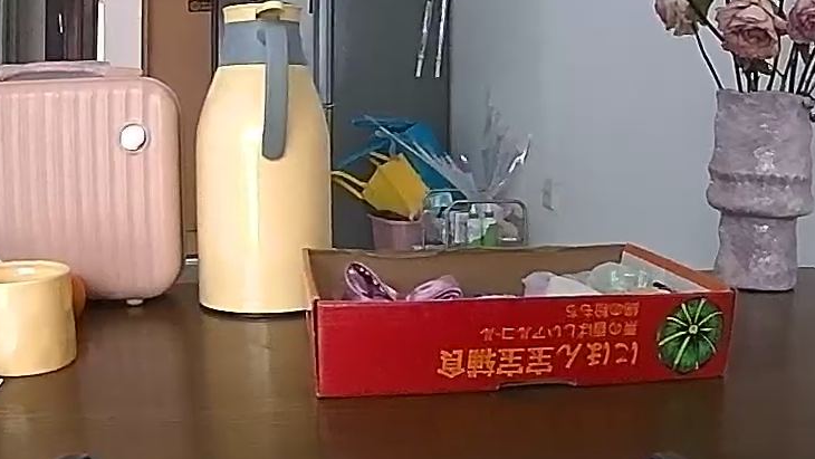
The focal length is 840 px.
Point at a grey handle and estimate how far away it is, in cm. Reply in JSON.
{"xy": [275, 95], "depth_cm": 73.5}
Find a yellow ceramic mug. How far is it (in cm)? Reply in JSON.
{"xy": [17, 316], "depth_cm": 59.3}
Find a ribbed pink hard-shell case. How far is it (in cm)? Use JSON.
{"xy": [41, 185], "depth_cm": 78.4}
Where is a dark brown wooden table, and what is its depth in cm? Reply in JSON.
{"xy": [380, 437], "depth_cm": 50.4}
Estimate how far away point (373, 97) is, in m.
3.364
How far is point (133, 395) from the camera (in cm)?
57.0
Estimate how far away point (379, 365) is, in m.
0.569
